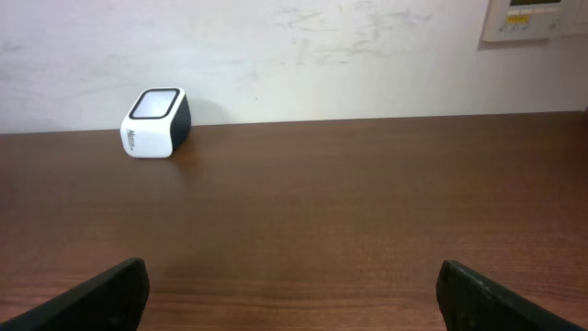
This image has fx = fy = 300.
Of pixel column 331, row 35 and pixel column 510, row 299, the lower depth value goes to pixel column 510, row 299.
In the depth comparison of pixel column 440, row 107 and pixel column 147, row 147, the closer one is pixel column 147, row 147.
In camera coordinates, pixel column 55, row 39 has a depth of 21.7 inches.
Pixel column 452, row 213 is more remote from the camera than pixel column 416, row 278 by 3.0 inches.
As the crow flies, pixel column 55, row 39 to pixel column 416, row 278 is 27.9 inches.
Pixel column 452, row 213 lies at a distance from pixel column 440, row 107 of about 12.6 inches.
